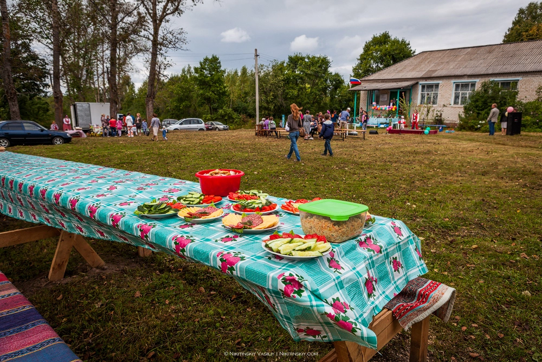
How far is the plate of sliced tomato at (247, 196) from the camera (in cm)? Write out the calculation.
Endpoints: (227, 197), (268, 194)
Actual size ≈ 33.4 cm
Apparent size = √((268 - 227)² + (197 - 194)²) = 41 px
Focal length ≈ 330 px
Distance = focal length × actual size / apparent size = 330 × 33.4 / 41 = 268.8 cm
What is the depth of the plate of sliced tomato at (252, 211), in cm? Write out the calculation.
Endpoints: (231, 208), (277, 208)
Actual size ≈ 32.7 cm
Apparent size = 277 - 231 = 46 px
Distance = focal length × actual size / apparent size = 330 × 32.7 / 46 = 234.6 cm
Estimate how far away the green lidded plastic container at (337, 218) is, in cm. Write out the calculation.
Endpoints: (299, 214), (364, 225)
Actual size ≈ 35.7 cm
Apparent size = √((364 - 299)² + (225 - 214)²) = 66 px
Distance = focal length × actual size / apparent size = 330 × 35.7 / 66 = 178.5 cm
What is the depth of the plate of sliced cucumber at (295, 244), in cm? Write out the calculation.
Endpoints: (261, 242), (328, 252)
Actual size ≈ 33.6 cm
Apparent size = √((328 - 261)² + (252 - 242)²) = 68 px
Distance = focal length × actual size / apparent size = 330 × 33.6 / 68 = 163.1 cm
